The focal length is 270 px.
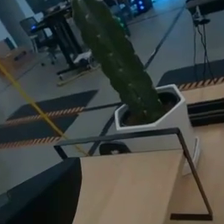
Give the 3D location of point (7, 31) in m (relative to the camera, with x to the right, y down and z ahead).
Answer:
(-1.996, -1.545, 5.568)

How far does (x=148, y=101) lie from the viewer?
45.5 cm

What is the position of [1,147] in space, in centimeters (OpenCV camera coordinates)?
(-124.7, 41.2, 324.4)

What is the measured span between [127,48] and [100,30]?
0.05 metres

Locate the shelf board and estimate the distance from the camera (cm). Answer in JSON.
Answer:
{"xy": [125, 205], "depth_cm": 30.0}

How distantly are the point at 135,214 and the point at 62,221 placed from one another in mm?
209

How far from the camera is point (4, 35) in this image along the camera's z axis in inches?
221.06

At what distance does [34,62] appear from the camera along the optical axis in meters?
5.79

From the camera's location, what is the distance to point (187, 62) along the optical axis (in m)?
3.01

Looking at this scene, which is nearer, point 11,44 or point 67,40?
point 67,40

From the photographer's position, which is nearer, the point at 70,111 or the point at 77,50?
the point at 70,111

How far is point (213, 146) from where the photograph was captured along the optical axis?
0.53 m

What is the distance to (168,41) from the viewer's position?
12.800ft

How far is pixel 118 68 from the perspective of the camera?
435 millimetres

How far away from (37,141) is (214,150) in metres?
2.65

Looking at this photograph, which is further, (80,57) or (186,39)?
(80,57)

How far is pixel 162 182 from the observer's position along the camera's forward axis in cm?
30.3

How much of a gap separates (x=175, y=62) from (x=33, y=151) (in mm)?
1840
